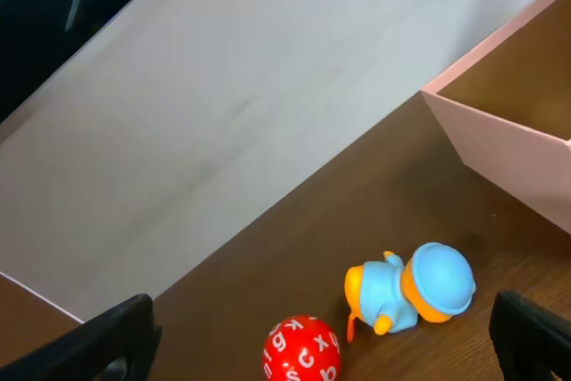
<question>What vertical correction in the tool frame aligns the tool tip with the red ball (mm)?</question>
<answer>Down by 153 mm</answer>
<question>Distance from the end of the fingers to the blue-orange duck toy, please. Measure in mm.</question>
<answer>~195 mm</answer>
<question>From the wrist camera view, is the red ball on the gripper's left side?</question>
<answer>Yes</answer>
